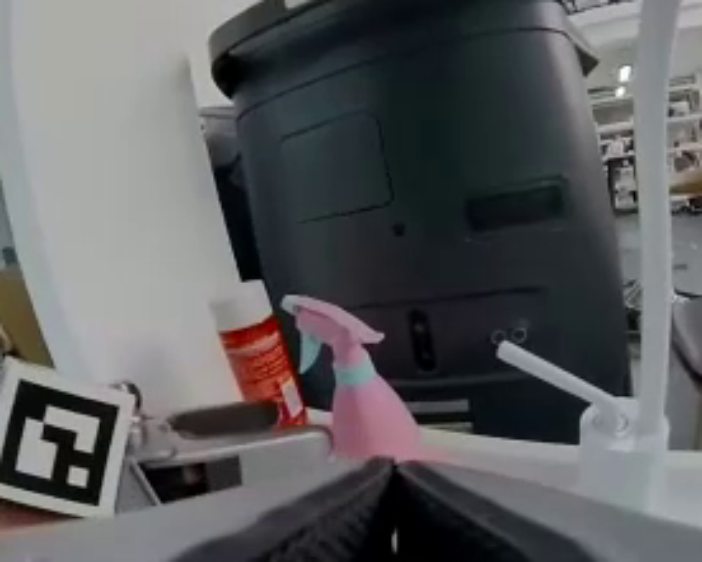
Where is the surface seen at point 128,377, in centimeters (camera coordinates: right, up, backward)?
(-26.6, -11.5, -42.3)

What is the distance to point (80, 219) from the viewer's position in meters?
0.385

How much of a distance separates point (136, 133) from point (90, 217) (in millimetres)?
123

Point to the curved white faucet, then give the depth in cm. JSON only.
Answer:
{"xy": [654, 115], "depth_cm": 12.6}

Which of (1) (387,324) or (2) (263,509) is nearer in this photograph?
(2) (263,509)

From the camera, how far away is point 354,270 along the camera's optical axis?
0.525 meters

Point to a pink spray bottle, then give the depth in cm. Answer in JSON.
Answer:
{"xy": [359, 392], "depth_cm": 29.6}

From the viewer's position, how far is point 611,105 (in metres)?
4.208

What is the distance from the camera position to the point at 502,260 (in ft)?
1.468

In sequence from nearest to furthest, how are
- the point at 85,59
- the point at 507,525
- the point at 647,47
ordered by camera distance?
1. the point at 507,525
2. the point at 647,47
3. the point at 85,59

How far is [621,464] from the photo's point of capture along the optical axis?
187 mm

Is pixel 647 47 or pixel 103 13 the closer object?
pixel 647 47

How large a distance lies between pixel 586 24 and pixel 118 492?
235.97 inches

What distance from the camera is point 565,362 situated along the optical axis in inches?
17.87

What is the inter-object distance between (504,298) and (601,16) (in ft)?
18.534

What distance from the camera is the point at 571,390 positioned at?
0.207m

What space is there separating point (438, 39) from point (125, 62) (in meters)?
0.394

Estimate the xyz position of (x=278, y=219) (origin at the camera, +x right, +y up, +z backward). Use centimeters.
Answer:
(-10.8, 9.0, -56.3)

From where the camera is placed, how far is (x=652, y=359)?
0.544 feet
